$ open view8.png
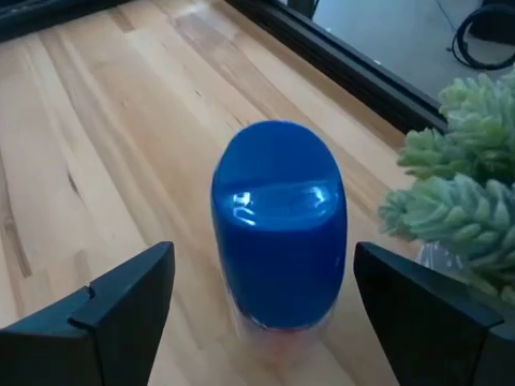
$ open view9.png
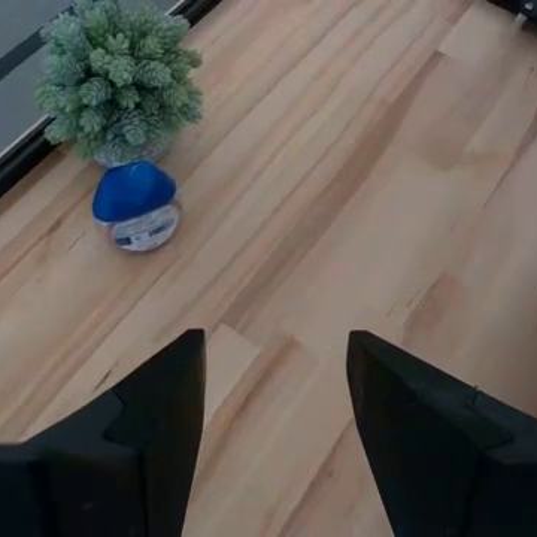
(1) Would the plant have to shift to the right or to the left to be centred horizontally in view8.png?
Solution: left
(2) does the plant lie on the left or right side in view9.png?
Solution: left
